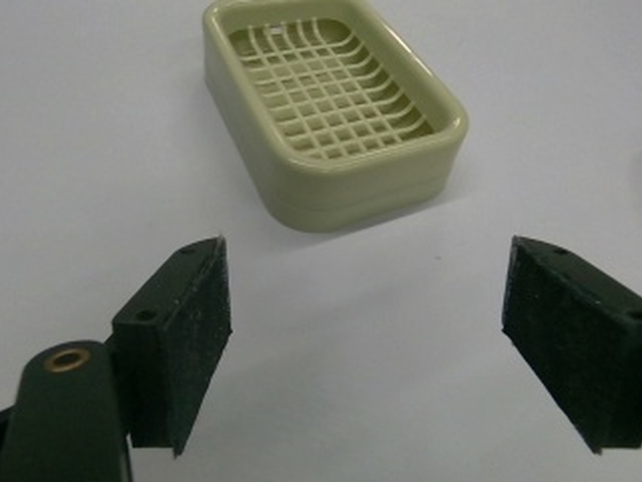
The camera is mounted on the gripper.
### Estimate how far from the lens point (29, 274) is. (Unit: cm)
Around 15.0 centimetres.

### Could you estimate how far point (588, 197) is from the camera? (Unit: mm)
Somewhere near 202 millimetres.

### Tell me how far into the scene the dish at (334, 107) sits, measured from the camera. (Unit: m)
Looks like 0.193 metres.

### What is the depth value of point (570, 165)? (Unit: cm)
Its depth is about 21.3 centimetres.

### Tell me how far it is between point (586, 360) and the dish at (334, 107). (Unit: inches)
Close to 5.8 inches.

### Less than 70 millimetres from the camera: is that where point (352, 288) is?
No

